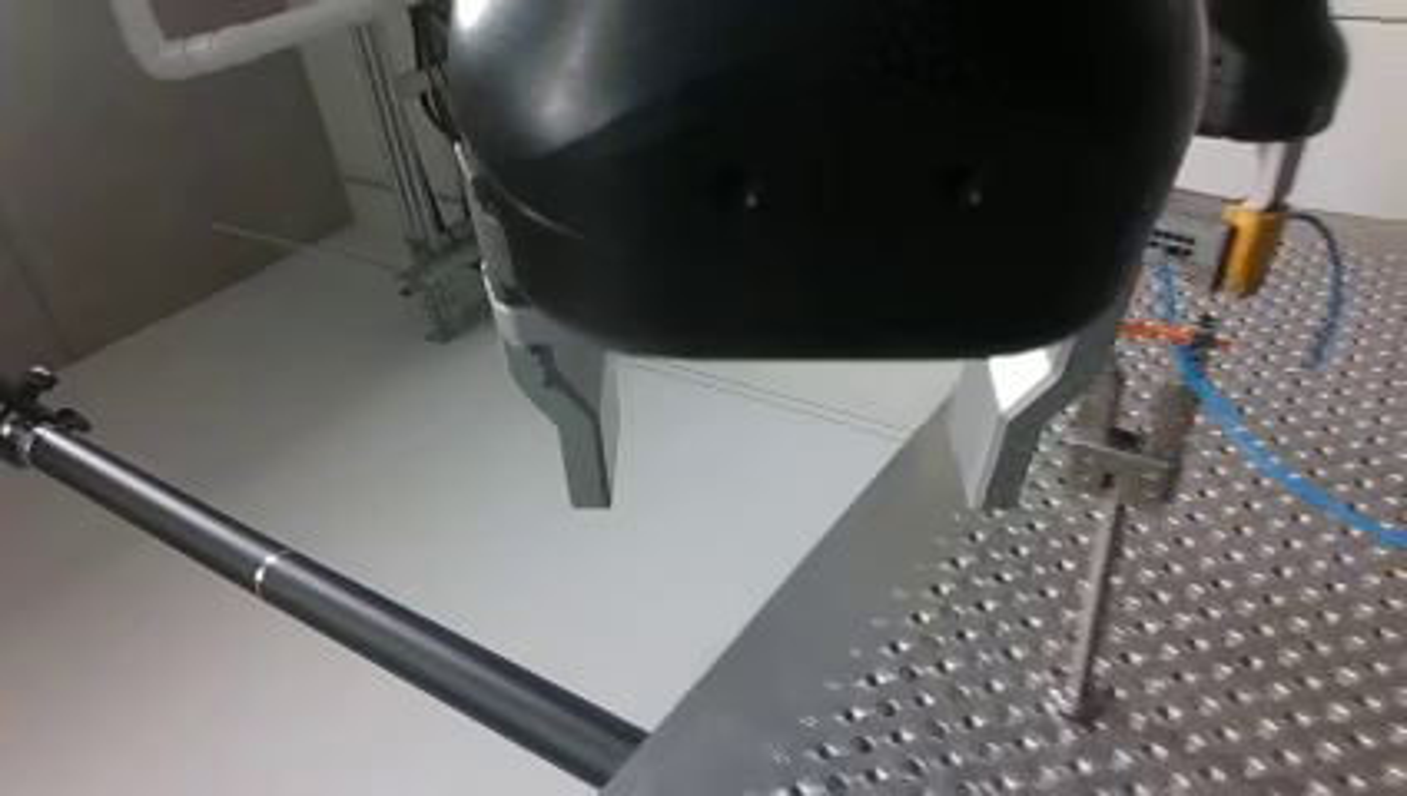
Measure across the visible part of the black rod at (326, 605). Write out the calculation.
Physical size ≈ 3.0 cm
Edges: (313, 629), (343, 577)
Apparent size = √((343 - 313)² + (629 - 577)²) = 60 px
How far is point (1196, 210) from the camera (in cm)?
75.0
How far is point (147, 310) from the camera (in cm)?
241.7
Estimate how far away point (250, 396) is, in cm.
208.3
